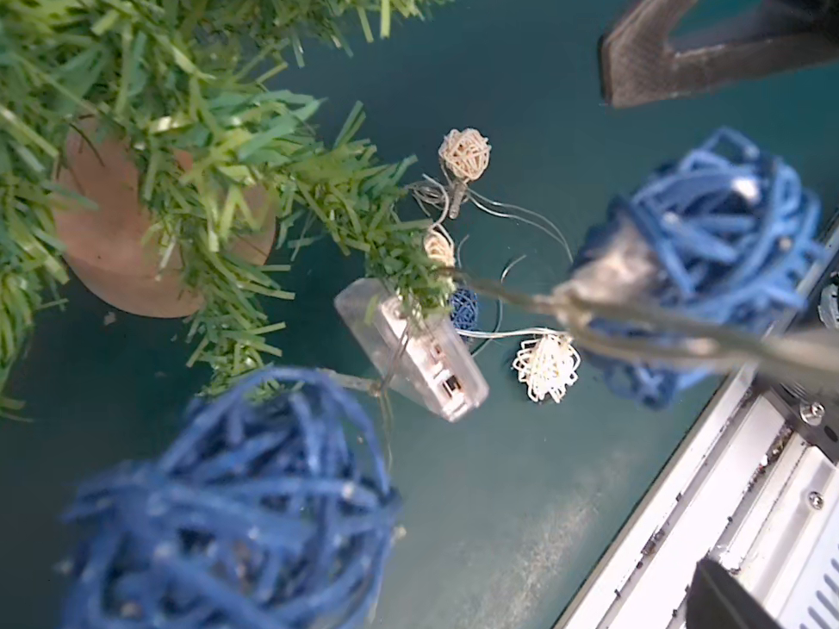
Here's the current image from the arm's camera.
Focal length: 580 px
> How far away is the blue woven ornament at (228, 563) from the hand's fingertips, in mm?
Roughly 44 mm.
